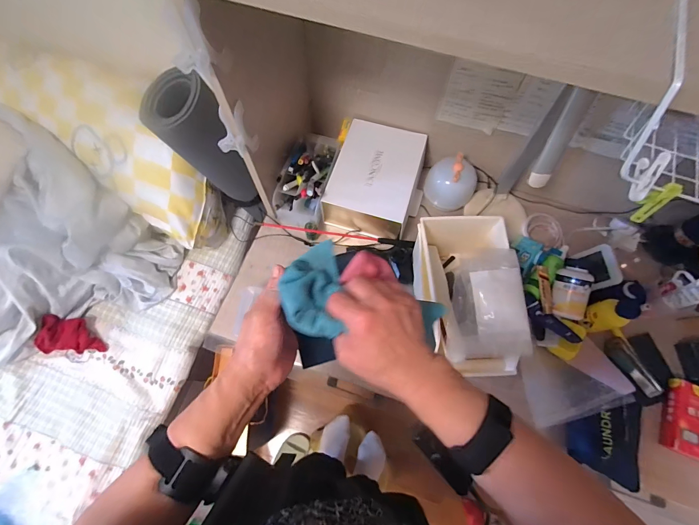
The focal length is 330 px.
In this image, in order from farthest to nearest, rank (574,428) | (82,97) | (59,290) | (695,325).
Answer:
(59,290) > (82,97) > (695,325) > (574,428)

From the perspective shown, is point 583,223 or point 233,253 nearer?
point 583,223

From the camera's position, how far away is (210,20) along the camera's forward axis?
394 millimetres

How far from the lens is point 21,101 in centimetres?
84.7

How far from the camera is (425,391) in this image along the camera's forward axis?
0.290 metres

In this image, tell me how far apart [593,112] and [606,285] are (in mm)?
337

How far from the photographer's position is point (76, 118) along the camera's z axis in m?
0.857

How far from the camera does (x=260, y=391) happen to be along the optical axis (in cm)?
32.3

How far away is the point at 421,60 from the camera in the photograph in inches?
24.84

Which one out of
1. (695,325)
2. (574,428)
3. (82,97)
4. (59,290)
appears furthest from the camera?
(59,290)

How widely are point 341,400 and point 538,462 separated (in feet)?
4.246

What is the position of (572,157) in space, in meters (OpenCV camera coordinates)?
(0.506, -0.237, 0.746)

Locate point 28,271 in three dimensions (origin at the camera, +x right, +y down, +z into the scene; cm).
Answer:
(-86.4, 2.5, 88.6)

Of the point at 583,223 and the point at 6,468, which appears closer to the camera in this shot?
the point at 583,223

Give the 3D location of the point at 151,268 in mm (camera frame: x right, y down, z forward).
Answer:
(-585, 18, 974)

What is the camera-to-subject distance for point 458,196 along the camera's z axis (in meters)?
0.771

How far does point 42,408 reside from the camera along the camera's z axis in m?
0.939

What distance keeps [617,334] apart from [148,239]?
124.3 centimetres

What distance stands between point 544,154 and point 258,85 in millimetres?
507

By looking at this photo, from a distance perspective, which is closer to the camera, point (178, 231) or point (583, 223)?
point (583, 223)

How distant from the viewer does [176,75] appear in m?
0.672

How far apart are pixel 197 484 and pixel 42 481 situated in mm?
962

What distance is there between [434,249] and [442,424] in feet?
1.492
